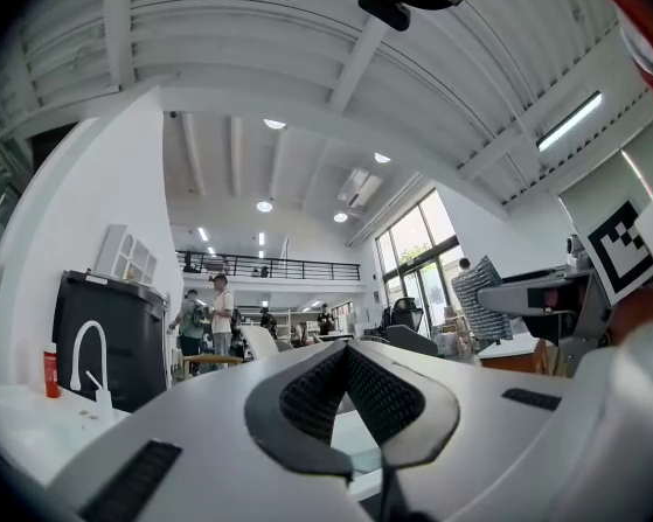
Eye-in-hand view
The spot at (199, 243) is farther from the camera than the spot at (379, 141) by 4.63 m.
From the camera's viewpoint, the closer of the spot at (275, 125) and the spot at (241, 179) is the spot at (275, 125).
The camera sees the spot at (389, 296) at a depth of 6.01 m.
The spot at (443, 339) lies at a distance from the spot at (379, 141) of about 3.51 m.
